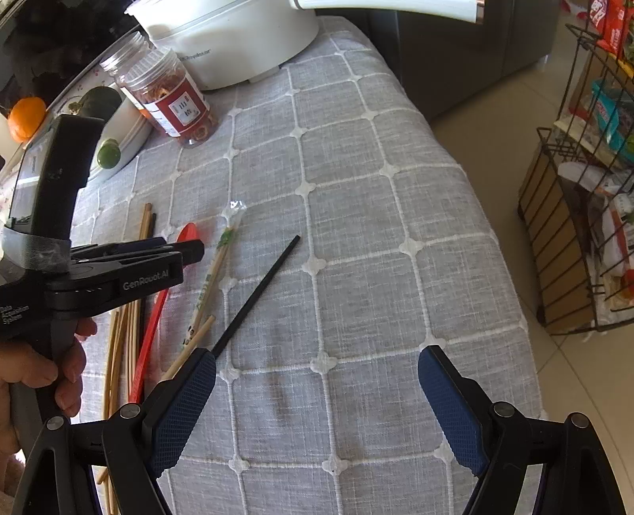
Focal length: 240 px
What is the depth value of point (157, 287)? Round it. Say it as you would aloud.
Answer:
Fourteen centimetres.
Estimate the camera's range to point (341, 462). Round it. Say it as you would aloud.
Answer:
Sixteen centimetres.
please estimate depth for point (372, 498)
Round it. Say it as you would aloud.
Answer:
Fourteen centimetres.
Is point (344, 504) nearer the camera than point (432, 82), or is it the reverse?
Answer:
Point (344, 504).
Depth estimate for point (208, 125), please. Round it. Say it as you would aloud.
Answer:
Twenty-nine centimetres.
How long would a straight line from point (432, 82) to point (344, 504) be? Round it. Say it as you would aloud.
Answer:
Sixty-four centimetres.
I want to know how far point (409, 56) is from the camera. Round it. Say it as you would aloud.
Answer:
Thirty-eight centimetres.
Estimate the distance that separates point (341, 462) and point (372, 498). Round it. Say it as you would aloud.
Answer:
Three centimetres.
